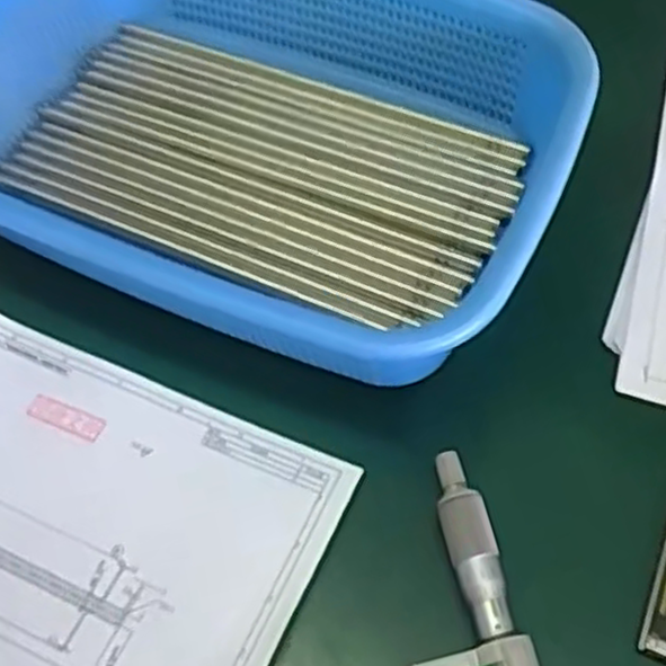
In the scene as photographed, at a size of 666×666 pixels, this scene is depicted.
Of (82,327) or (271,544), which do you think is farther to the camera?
(82,327)

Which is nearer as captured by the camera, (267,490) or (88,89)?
(267,490)

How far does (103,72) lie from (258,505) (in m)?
0.248

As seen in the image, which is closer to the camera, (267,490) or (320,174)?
(267,490)

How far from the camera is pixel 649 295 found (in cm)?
38.8

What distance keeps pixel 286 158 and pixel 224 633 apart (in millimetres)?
220

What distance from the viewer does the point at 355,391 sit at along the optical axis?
377 millimetres

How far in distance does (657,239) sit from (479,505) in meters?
0.168

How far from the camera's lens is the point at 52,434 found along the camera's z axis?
37.4cm

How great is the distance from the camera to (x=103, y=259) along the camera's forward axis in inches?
15.71

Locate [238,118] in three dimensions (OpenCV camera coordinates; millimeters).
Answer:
(-48, -111, 436)

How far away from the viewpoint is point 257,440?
364mm

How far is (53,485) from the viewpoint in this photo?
364 mm

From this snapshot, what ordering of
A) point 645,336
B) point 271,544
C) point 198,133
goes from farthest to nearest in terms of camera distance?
point 198,133, point 645,336, point 271,544

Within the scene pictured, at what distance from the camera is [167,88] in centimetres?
45.0

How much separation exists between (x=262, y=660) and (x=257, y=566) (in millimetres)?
34

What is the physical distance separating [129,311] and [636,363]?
22.9 cm

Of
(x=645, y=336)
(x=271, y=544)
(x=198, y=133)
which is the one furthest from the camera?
(x=198, y=133)

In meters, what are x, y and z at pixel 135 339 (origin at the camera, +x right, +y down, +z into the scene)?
(-0.088, 0.002, 0.394)

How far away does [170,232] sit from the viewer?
404 mm

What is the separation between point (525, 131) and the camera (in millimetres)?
436

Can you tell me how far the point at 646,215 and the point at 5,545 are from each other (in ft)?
1.058

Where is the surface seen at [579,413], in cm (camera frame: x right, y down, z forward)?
(10.8, 3.4, 37.1)
